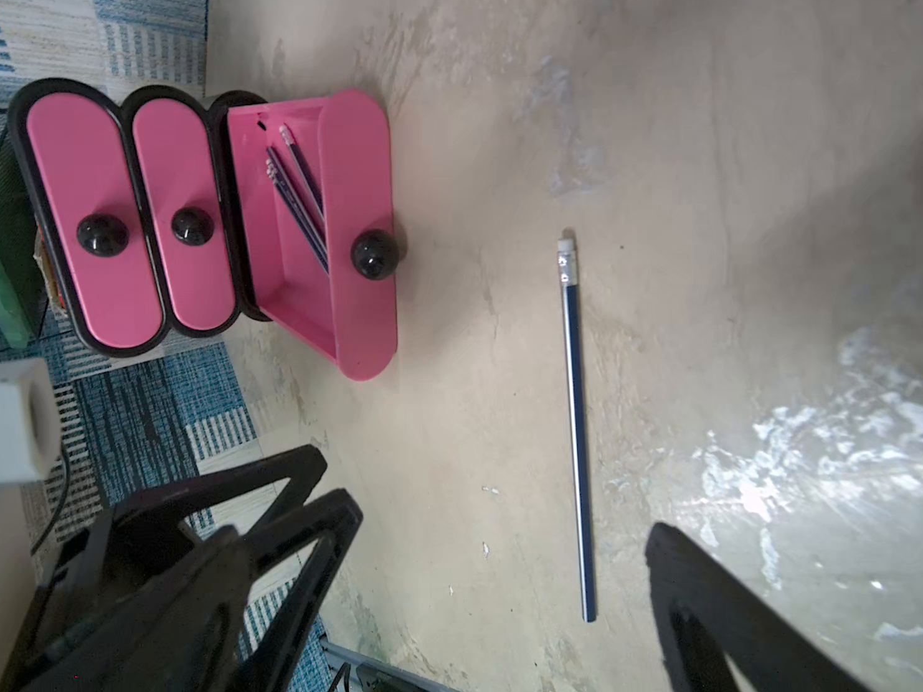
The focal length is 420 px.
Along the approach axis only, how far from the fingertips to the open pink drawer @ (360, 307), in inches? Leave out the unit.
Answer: 7.6
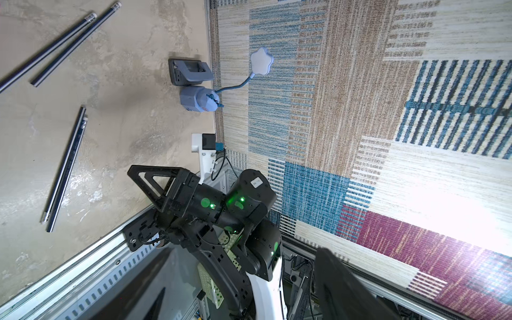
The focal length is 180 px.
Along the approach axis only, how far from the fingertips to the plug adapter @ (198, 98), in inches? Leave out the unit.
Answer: 15.3
